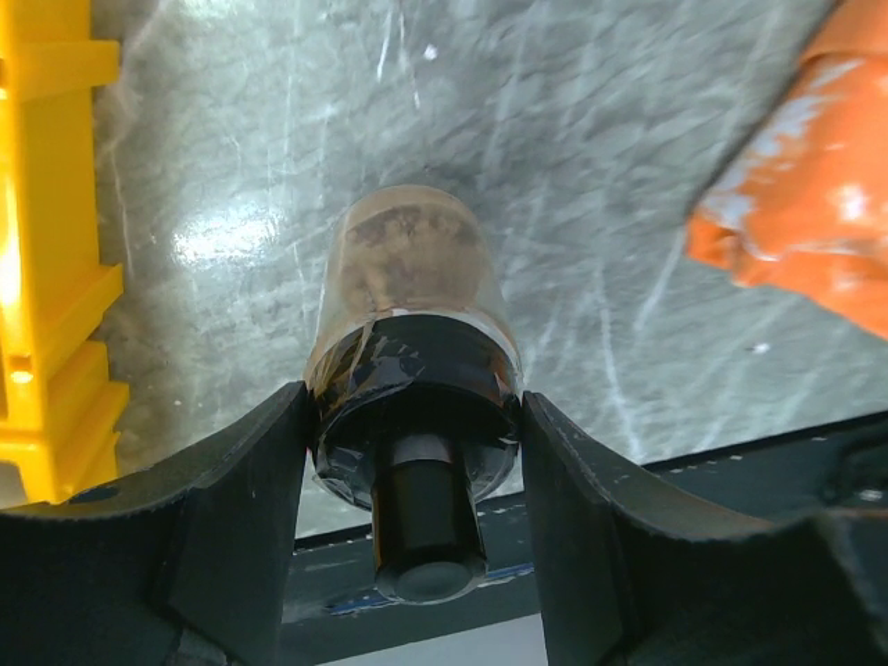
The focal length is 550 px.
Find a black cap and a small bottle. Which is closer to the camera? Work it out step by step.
Black cap: at (426, 534), depth ≈ 10.7 cm
Small bottle: at (414, 368), depth ≈ 12.7 cm
Depths: 10.7 < 12.7
Answer: black cap
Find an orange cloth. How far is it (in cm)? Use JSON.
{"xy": [794, 218], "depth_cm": 21.2}
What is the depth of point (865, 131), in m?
0.204
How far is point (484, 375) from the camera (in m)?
0.132
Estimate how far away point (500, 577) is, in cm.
38.1
